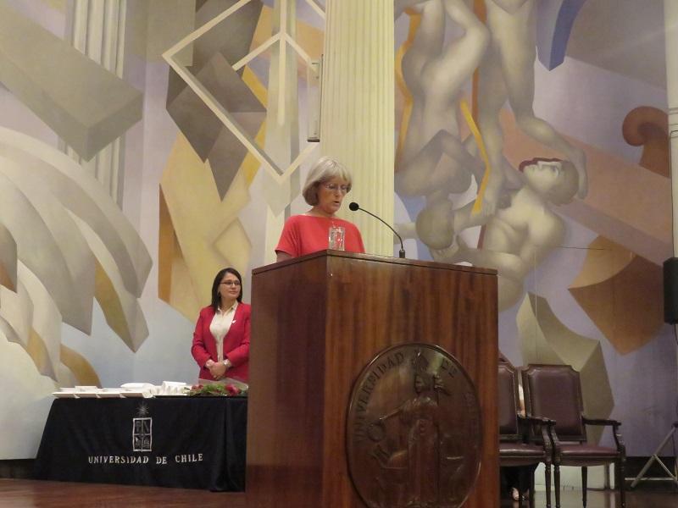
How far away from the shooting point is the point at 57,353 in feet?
21.9

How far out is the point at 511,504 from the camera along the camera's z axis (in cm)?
594

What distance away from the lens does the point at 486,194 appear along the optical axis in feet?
25.0

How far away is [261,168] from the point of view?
752 cm

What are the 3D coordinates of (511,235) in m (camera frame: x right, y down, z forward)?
(1.51, -0.16, 7.60)

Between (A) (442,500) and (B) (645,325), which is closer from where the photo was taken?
(A) (442,500)

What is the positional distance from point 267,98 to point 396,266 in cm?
511

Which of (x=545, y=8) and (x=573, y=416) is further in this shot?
(x=545, y=8)

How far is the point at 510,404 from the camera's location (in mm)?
5812

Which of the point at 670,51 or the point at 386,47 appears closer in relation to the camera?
the point at 386,47

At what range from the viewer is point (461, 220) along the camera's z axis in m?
7.57

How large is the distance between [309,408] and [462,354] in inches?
22.3

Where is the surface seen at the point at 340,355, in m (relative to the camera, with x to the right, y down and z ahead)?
(0.00, 0.31, 2.63)

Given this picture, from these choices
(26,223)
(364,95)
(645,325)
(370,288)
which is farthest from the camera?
(645,325)

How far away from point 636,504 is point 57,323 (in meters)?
4.40

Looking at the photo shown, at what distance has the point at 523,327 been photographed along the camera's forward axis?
7.50 m

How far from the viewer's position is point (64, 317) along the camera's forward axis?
6730 millimetres

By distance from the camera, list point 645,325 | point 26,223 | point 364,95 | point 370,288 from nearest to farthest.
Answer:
point 370,288
point 364,95
point 26,223
point 645,325

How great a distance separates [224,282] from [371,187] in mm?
1464

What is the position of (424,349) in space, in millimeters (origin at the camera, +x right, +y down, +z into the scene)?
(272, 304, 2779)

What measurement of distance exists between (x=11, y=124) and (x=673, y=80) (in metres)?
5.58

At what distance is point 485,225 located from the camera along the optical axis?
7582 mm

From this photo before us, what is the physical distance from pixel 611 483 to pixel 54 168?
5223 millimetres
